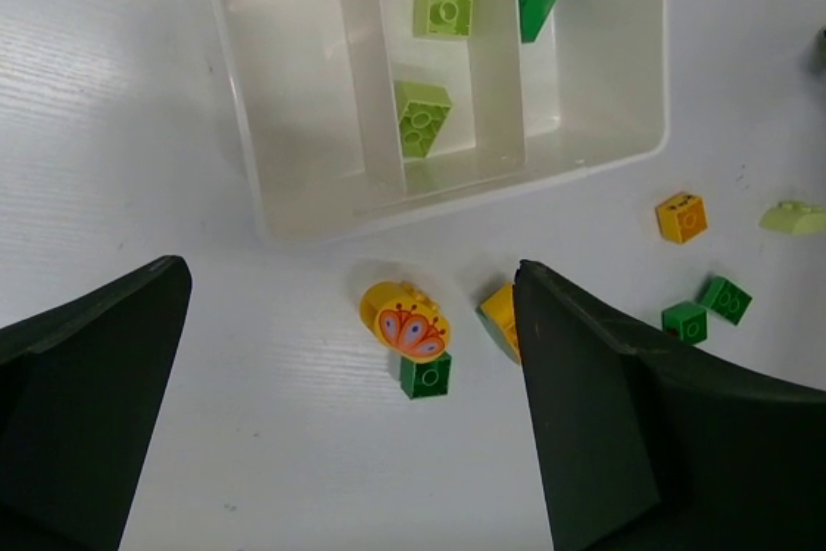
the small green brick seen at (421, 379) side-to-side offset ... 4.7cm right
